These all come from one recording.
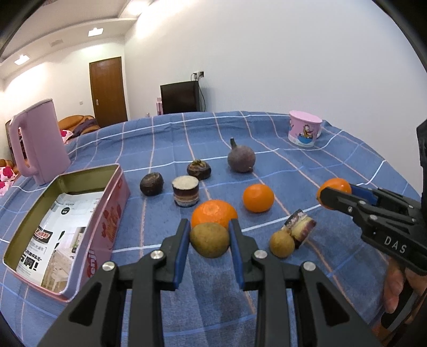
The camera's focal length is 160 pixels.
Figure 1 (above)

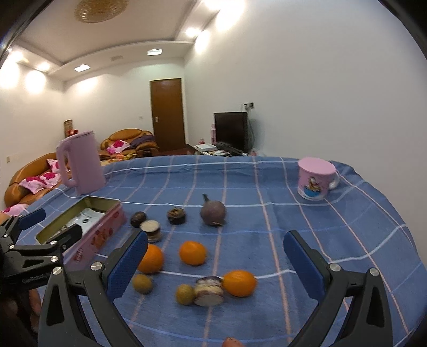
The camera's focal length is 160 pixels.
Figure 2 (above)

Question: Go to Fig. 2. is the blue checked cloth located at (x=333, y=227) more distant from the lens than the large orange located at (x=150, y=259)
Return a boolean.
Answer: True

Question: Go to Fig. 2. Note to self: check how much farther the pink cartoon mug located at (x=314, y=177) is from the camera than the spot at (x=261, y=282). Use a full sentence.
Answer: The pink cartoon mug located at (x=314, y=177) is farther by 0.151 metres.

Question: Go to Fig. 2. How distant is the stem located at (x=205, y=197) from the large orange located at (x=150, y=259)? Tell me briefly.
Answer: 0.154 metres or so.

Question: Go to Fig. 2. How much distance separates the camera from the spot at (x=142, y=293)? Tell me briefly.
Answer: Estimated at 0.166 metres.

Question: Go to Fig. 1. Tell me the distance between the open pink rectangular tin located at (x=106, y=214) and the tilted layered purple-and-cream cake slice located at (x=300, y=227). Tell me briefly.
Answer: About 0.205 metres.

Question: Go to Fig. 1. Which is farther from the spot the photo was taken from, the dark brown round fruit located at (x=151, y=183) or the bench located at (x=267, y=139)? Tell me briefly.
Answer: That's the bench.

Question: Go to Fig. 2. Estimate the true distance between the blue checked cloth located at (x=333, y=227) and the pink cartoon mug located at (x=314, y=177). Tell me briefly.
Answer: It comes to 0.125 metres.

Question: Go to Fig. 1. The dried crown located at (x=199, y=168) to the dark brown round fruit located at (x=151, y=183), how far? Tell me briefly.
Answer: ~0.078 metres

